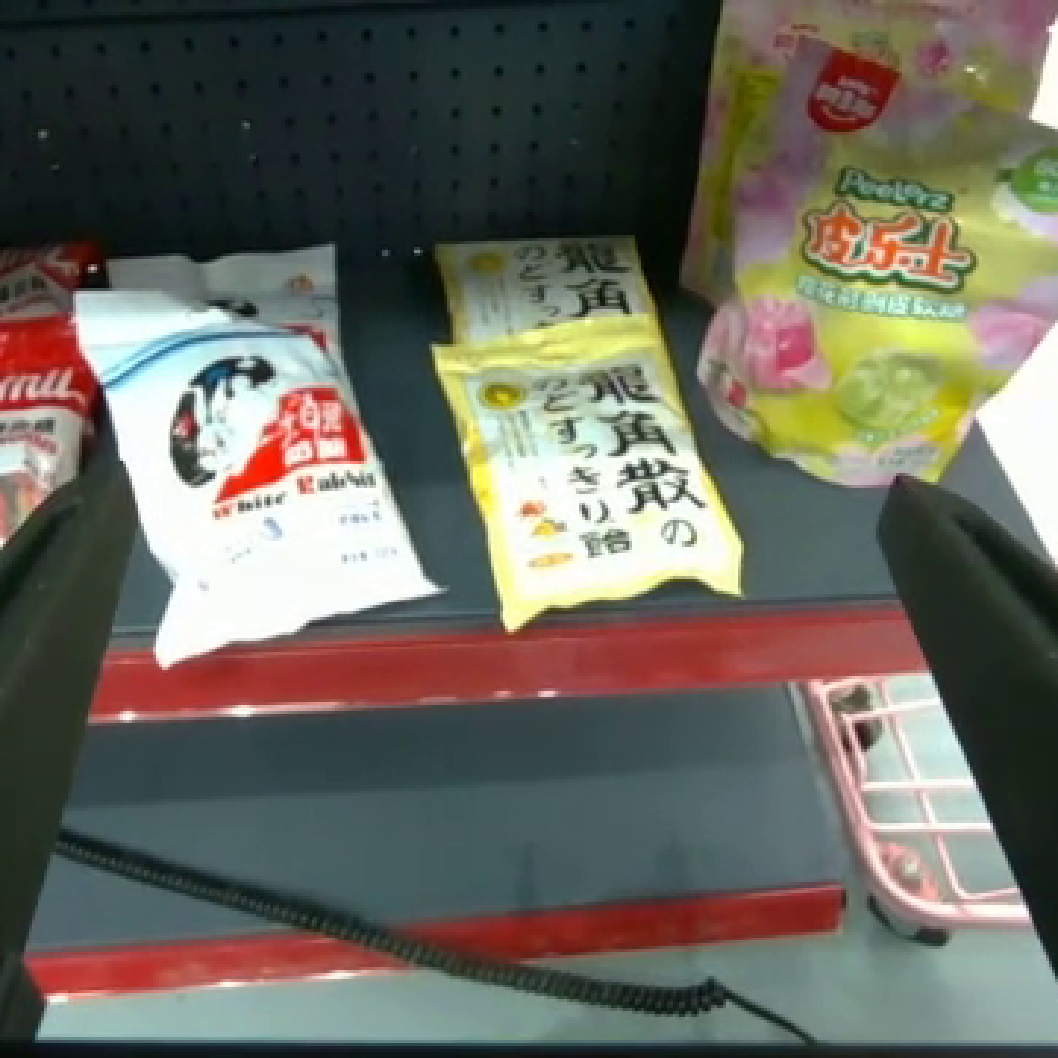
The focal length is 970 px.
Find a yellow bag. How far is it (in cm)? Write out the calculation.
Location: (592, 483)
Edges: (476, 498), (692, 442)
Apparent size = sqrt((692 - 476)**2 + (498 - 442)**2) = 223 px
True size ~ 11.9 cm
Depth = focal length * true size / apparent size = 970 * 11.9 / 223 = 51.8 cm
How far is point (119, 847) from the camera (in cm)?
74.3
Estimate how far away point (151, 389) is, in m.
0.467
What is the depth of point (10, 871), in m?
0.091
